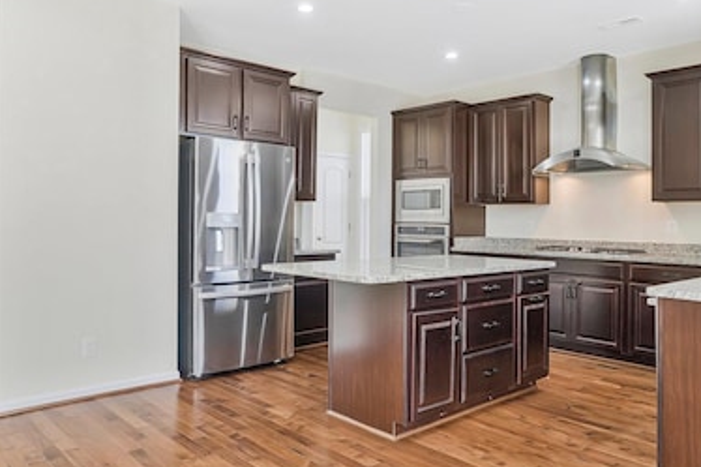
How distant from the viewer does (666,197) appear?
5174 mm

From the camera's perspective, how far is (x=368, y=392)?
335 cm

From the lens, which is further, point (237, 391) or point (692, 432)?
point (237, 391)

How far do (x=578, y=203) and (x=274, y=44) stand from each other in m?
3.37

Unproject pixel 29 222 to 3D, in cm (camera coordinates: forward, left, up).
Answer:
(354, 199, 7)

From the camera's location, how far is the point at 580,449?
3158 mm

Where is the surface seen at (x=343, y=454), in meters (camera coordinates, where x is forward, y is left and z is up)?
(2.99, 0.04, -1.13)

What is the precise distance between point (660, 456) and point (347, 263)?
193 centimetres

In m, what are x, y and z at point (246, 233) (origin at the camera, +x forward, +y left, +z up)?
(4.59, 0.83, 0.00)

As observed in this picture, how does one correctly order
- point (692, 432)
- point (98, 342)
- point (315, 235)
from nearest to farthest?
1. point (692, 432)
2. point (98, 342)
3. point (315, 235)

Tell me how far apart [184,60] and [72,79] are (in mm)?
953

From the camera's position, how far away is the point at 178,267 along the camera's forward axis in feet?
14.4

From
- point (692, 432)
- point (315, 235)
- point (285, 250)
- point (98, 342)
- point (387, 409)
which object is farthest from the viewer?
point (315, 235)

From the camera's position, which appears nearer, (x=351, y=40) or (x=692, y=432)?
(x=692, y=432)

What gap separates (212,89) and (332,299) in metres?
2.09

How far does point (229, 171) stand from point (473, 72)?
3.11 meters

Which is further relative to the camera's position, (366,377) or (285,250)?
(285,250)

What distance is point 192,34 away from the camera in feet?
16.1

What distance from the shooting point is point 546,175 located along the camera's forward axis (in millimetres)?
6134

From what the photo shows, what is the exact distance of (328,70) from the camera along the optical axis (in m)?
6.27

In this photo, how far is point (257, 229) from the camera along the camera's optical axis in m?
4.66

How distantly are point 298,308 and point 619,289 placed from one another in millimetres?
2785

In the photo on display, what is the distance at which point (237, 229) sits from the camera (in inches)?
179
